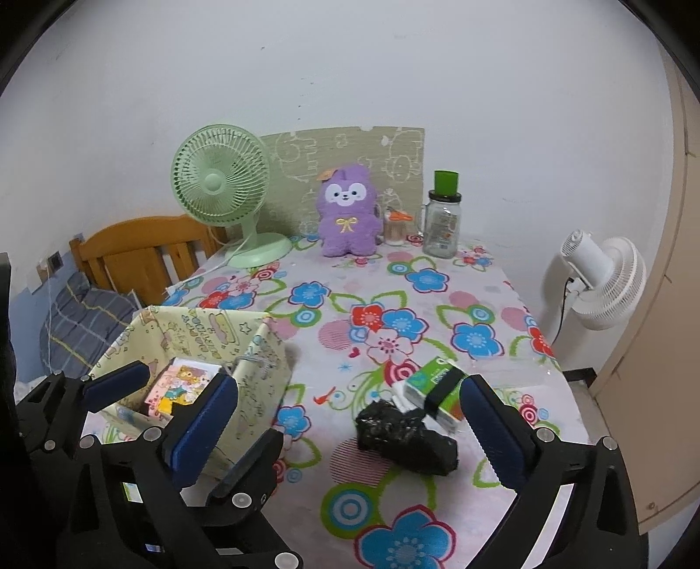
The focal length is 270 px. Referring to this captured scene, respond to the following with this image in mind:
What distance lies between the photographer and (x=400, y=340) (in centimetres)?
36.4

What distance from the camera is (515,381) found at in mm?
282

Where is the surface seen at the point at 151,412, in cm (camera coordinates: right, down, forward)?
(-24.2, 13.9, 24.5)

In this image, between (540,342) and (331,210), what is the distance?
1.571ft

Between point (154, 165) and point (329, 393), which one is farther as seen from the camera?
point (154, 165)

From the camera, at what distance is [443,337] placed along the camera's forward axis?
361mm

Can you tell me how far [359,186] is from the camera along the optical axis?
22.40 inches

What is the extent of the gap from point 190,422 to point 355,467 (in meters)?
0.200

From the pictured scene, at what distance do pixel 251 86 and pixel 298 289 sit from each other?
541 mm

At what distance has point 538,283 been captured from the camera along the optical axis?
0.715m

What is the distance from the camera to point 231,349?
11.55 inches

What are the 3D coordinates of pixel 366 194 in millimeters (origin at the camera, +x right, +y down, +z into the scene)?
(42, -233, 567)

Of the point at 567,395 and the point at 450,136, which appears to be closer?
the point at 567,395

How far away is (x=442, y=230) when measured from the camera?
1.726 ft

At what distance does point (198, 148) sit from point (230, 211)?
5.80 inches

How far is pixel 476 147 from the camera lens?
535 mm

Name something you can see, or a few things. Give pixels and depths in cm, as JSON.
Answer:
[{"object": "printed cartoon packet", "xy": [182, 388], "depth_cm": 26.2}]

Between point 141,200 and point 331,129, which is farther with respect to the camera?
point 141,200
